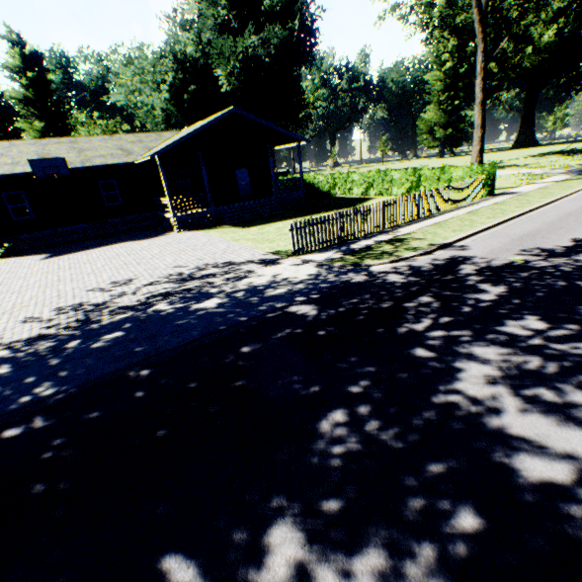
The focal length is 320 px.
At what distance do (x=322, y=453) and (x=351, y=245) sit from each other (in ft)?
30.7

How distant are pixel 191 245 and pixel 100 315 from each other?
7.86 metres

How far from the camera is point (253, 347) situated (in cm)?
638

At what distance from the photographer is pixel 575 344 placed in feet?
17.0

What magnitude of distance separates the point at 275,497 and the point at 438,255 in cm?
915

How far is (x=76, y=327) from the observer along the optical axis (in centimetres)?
845

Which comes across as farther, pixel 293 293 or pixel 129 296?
pixel 129 296

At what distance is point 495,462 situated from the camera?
347 cm

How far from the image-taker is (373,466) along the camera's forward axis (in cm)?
363

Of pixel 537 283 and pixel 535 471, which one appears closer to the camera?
pixel 535 471

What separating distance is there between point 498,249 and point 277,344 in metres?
8.27

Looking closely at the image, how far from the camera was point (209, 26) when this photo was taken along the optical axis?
3350 cm

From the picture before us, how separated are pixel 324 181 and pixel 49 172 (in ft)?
65.9

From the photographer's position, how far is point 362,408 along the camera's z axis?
4482mm

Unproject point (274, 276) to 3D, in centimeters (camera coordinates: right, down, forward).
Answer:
(-53, -47, 1017)

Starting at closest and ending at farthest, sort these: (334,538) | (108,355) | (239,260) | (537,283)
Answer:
(334,538) < (108,355) < (537,283) < (239,260)

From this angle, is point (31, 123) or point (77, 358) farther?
point (31, 123)

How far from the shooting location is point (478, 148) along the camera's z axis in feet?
66.4

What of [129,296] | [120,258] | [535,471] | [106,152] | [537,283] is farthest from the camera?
[106,152]

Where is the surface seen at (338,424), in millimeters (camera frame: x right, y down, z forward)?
(652, 1825, 4273)

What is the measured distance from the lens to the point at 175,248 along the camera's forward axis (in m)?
16.1

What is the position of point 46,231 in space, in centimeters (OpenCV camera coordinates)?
(-1540, -374, 2045)

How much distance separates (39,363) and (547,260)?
12.9 metres
